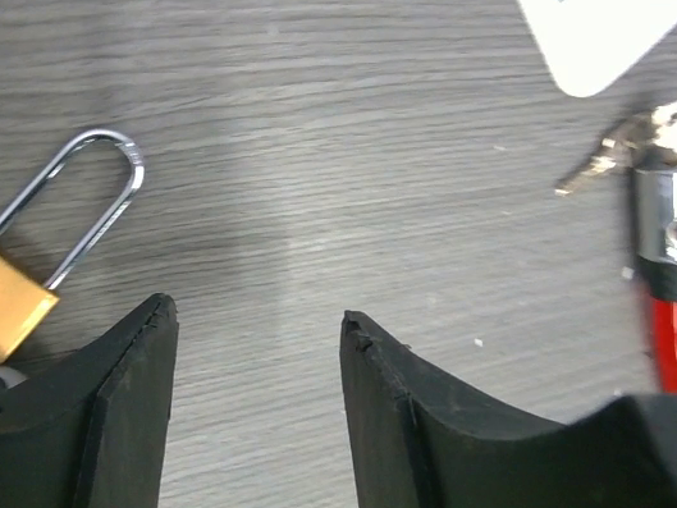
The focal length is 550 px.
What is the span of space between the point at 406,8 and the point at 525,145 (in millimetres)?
72

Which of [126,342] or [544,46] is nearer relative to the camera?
[126,342]

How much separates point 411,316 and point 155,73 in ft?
0.418

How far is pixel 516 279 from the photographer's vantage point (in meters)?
0.235

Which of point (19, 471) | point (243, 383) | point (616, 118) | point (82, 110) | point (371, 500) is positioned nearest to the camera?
point (19, 471)

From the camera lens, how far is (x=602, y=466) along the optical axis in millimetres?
43

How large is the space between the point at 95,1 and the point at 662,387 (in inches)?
11.89

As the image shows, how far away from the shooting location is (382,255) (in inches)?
8.06

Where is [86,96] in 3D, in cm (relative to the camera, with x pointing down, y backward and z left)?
(-4.5, -14.8, 7.1)

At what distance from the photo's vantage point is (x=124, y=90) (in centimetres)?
15.2

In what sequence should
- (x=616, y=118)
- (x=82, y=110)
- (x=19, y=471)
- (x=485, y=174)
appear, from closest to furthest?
(x=19, y=471) → (x=82, y=110) → (x=485, y=174) → (x=616, y=118)

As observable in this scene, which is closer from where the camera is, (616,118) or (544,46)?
(544,46)

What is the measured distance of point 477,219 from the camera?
0.718 ft

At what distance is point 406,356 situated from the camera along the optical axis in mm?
109

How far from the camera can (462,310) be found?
0.228 metres

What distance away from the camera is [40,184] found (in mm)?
148

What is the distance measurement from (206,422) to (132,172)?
0.092m

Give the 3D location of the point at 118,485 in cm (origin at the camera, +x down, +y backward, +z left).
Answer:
(3.7, -8.6, 3.5)

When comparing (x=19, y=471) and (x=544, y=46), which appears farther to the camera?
(x=544, y=46)

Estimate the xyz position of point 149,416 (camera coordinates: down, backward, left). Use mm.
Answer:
(33, -108, 38)

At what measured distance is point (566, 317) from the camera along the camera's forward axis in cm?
25.4

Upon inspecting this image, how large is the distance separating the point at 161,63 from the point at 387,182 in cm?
8.6

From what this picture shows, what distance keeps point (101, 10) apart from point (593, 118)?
0.610 ft
